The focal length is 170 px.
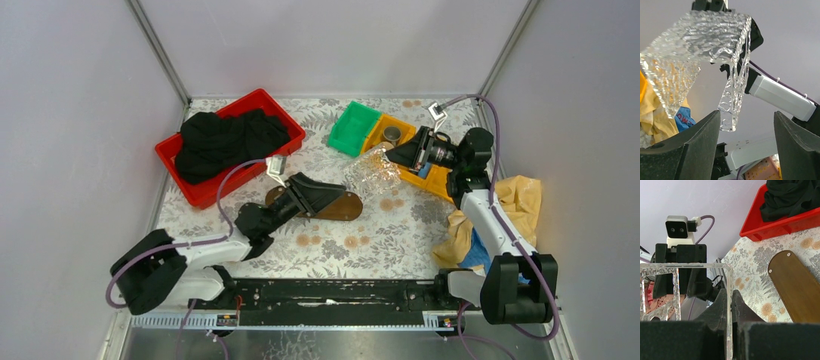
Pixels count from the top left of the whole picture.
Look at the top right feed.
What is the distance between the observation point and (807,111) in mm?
410

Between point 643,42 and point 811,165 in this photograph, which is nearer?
point 811,165

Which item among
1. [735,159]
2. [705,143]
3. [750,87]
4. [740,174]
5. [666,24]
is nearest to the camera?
[705,143]

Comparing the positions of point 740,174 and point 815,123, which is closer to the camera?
point 815,123

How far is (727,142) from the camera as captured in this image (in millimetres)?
800

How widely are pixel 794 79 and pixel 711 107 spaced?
0.398m

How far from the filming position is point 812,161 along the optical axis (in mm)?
61

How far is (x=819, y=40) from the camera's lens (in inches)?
27.84

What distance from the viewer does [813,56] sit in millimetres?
721

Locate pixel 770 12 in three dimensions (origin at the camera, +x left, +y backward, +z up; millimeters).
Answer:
(-167, -680, 318)

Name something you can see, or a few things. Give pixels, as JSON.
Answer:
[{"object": "clear plastic holder", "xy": [700, 40]}]

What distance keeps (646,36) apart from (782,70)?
56.9 cm

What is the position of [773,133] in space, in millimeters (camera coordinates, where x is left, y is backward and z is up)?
(-216, -801, -214)

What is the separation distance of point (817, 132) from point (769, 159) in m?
0.454

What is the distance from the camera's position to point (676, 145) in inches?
3.02

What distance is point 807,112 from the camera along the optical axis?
41.1cm

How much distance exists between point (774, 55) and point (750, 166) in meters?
0.545

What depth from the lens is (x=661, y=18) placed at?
2.251ft
